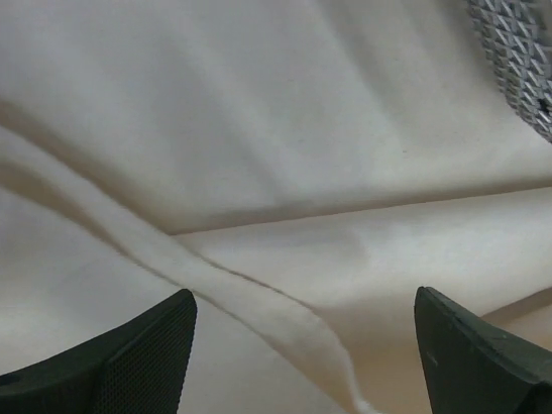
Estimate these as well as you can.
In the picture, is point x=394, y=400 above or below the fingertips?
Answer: Below.
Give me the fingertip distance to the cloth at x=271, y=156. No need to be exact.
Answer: 2 in.
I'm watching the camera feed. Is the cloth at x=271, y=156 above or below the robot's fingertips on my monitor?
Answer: Above.
